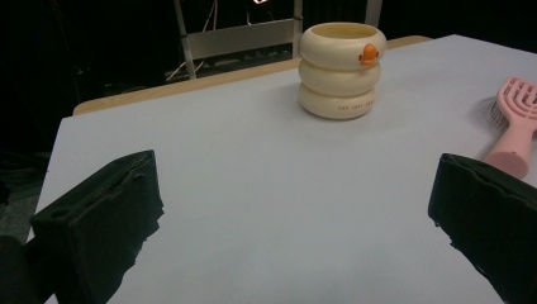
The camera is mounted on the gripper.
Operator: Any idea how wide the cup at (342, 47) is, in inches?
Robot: It measures about 3.7 inches.
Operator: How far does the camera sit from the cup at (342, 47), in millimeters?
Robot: That's 298 millimeters.
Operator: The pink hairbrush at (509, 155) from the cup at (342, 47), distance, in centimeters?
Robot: About 18.7 centimeters.
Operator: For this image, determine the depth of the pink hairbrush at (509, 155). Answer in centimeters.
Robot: Looks like 24.6 centimeters.
